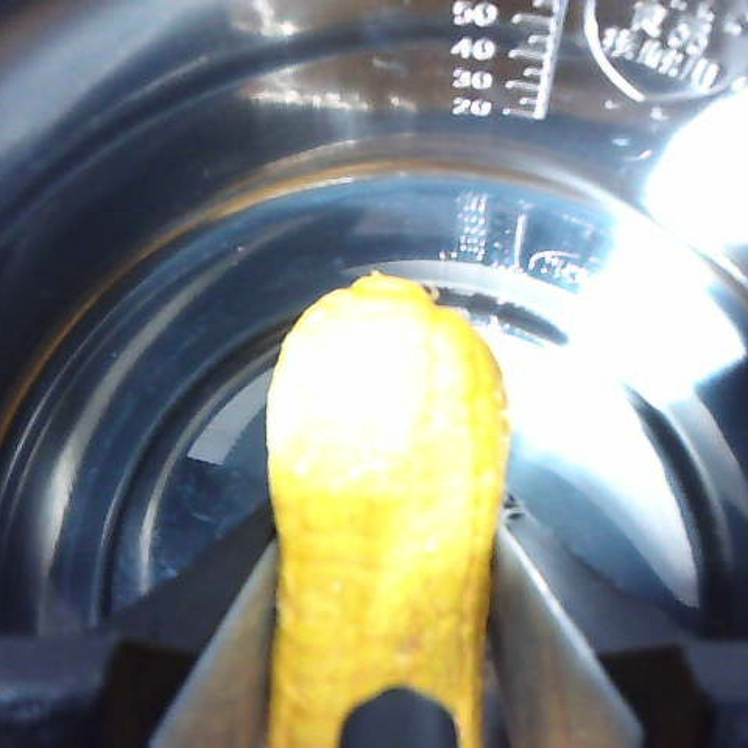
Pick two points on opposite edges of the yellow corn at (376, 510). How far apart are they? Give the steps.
True size ≈ 3.4 cm
Edges: (273, 510), (499, 510)
Apparent size = 499 - 273 = 226 px
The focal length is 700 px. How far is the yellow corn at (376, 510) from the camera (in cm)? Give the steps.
Depth = focal length × true size / apparent size = 700 × 3.4 / 226 = 10.5 cm
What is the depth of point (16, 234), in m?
0.138
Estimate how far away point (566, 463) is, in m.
0.162
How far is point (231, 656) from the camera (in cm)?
8.8
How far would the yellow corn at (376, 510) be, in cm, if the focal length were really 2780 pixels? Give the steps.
Depth = focal length × true size / apparent size = 2780 × 3.4 / 226 = 41.8 cm
